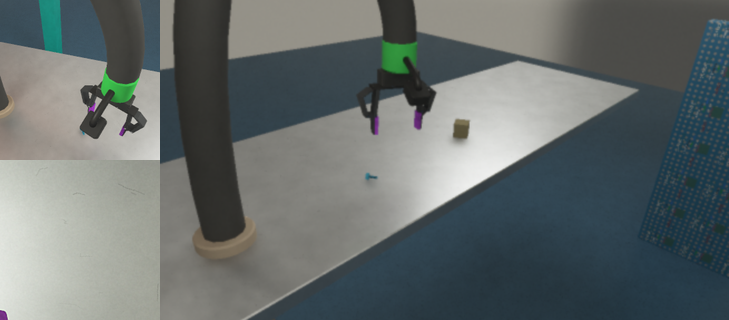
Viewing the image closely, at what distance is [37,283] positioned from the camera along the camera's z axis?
0.228 meters

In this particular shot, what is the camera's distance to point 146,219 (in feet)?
0.668

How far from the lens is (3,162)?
0.658 feet

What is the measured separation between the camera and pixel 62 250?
21.7 cm

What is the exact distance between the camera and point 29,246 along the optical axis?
0.218 meters

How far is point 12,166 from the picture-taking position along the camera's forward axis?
0.201 m
